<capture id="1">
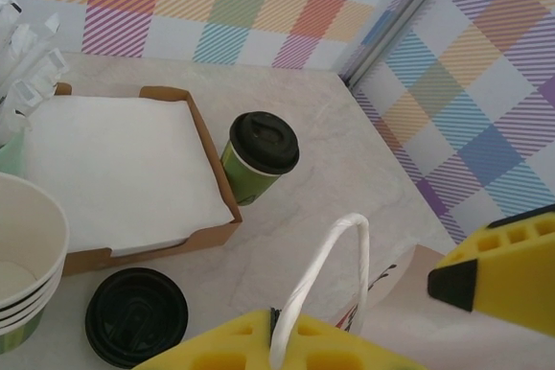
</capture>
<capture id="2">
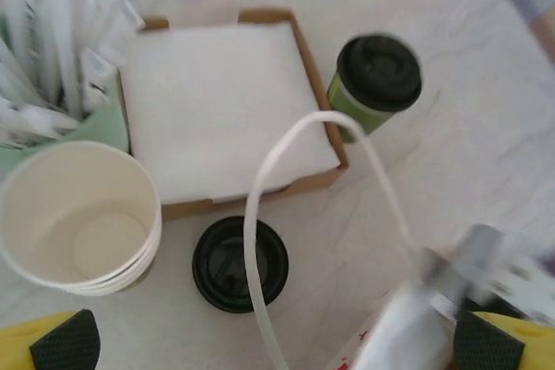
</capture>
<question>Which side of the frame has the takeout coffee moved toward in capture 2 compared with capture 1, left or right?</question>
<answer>right</answer>
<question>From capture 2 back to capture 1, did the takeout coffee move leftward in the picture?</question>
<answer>yes</answer>
